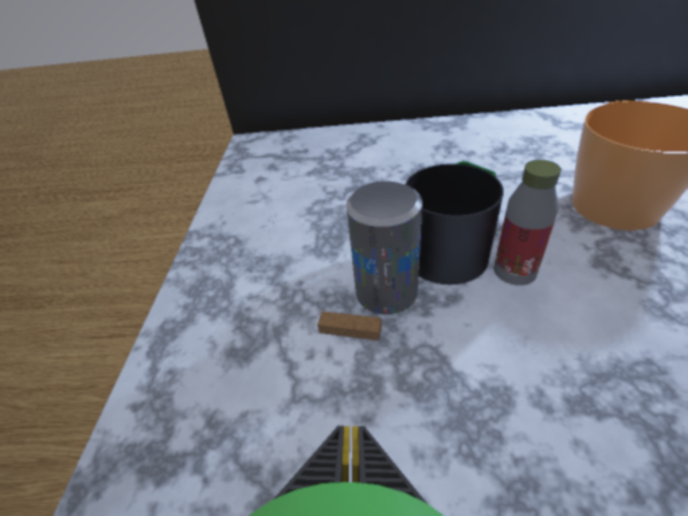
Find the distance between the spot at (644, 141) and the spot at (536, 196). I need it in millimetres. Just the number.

258

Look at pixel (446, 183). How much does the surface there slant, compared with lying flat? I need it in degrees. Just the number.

90

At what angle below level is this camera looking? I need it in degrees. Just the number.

42

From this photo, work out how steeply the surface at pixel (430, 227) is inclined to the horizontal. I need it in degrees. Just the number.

89

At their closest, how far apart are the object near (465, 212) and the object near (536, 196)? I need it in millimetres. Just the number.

5

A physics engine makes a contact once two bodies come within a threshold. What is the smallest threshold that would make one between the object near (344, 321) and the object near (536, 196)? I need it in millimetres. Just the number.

141

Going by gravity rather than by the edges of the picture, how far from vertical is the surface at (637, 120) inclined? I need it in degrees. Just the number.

5

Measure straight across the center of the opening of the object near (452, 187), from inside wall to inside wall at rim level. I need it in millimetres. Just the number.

93

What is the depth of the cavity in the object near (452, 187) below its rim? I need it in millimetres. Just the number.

87

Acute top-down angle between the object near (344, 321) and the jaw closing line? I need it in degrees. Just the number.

11

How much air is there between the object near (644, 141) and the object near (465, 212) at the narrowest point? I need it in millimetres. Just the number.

122

